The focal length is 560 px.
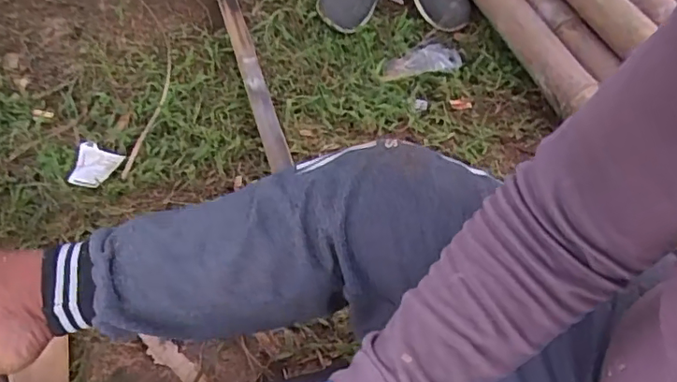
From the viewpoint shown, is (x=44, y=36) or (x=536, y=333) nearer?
(x=536, y=333)

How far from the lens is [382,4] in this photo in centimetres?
116.9

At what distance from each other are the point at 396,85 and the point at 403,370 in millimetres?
741

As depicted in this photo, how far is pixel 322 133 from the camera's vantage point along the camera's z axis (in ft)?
3.034

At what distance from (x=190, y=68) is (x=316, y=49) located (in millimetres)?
242

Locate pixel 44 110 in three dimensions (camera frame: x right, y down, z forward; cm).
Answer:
(-50.9, -13.8, 97.3)

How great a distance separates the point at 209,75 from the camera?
101.1 centimetres

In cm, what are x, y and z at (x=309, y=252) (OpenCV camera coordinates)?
(-2.7, 5.5, 50.9)

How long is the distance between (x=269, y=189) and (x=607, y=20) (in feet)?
2.325

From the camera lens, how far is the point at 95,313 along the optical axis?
0.513 meters

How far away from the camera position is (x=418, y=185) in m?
0.491

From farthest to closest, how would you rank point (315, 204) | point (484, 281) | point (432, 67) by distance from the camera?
point (432, 67)
point (315, 204)
point (484, 281)

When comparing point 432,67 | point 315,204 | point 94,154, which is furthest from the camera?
point 432,67

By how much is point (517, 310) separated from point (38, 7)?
113.0 cm

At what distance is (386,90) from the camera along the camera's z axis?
39.53 inches

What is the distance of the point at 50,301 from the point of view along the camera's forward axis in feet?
1.731

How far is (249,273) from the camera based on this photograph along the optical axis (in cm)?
51.3

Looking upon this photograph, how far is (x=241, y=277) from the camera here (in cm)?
51.4

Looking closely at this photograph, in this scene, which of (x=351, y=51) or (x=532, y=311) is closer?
(x=532, y=311)

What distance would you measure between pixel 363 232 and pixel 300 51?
0.668 metres

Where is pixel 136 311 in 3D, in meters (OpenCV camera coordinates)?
(-0.187, 0.111, 0.521)

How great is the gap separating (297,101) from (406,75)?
20.6cm

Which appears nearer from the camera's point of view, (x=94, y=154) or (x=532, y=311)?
(x=532, y=311)
